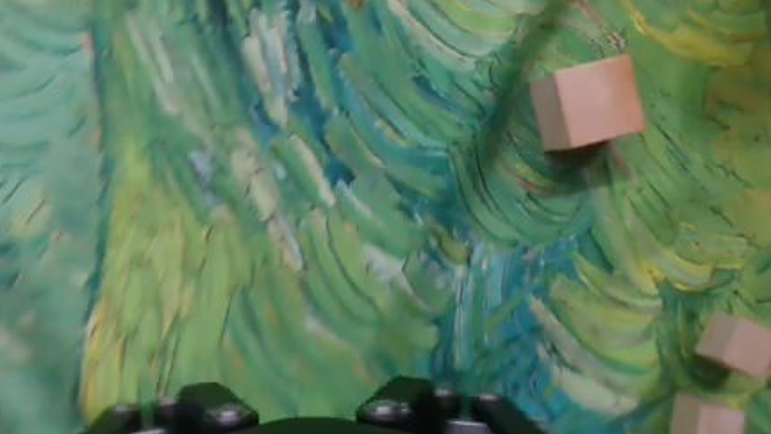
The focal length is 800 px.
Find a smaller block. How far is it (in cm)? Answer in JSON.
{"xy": [737, 343], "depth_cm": 33.2}
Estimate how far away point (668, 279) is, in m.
0.349
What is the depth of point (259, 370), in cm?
33.1
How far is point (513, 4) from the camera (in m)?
0.338
